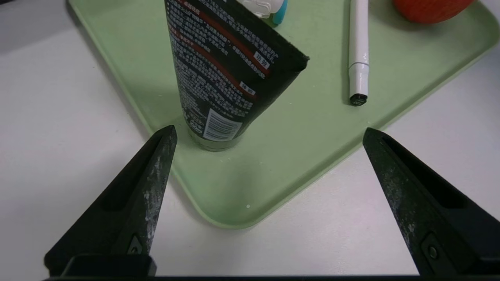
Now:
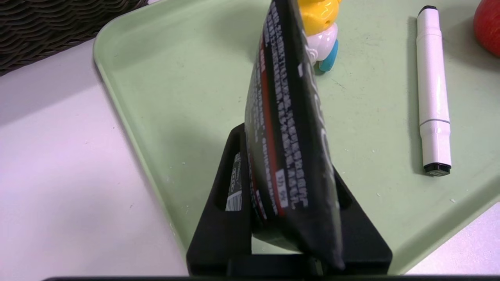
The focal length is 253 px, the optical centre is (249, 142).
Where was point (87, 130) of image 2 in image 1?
[69, 69]
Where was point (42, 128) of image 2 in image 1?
[22, 66]
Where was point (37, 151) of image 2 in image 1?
[21, 86]
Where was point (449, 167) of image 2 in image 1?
[366, 97]
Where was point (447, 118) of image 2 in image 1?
[367, 61]
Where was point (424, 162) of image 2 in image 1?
[350, 95]
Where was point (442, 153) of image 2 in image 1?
[362, 87]
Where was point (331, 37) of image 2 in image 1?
out of view
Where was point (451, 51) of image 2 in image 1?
[376, 14]
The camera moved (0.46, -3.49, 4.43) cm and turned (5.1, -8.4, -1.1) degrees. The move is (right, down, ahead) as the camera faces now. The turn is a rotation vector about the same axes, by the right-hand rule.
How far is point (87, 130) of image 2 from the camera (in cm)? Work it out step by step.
In image 1: (69, 69)
Lens distortion: small
Corrected for the turn = (69, 69) rotated by (-5.1, 8.4, 1.1) degrees = (124, 95)
Parallax in x = 124 - 87 = 37 px
Pixels from centre = 124 - 249 = -125 px
Depth = (focal length × move right - pixels from centre × move ahead) / parallax = (253 × 0.46 - (-125) × 4.43) / 37 = (116.38 - (-553.75)) / 37 = 670.13 / 37 = 18.1 cm
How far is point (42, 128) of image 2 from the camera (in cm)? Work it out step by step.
In image 1: (22, 66)
Lens distortion: small
Corrected for the turn = (22, 66) rotated by (-5.1, 8.4, 1.1) degrees = (86, 93)
Parallax in x = 86 - 42 = 44 px
Pixels from centre = 86 - 249 = -163 px
Depth = (focal length × move right - pixels from centre × move ahead) / parallax = (253 × 0.46 - (-163) × 4.43) / 44 = (116.38 - (-722.09)) / 44 = 838.47 / 44 = 19.1 cm
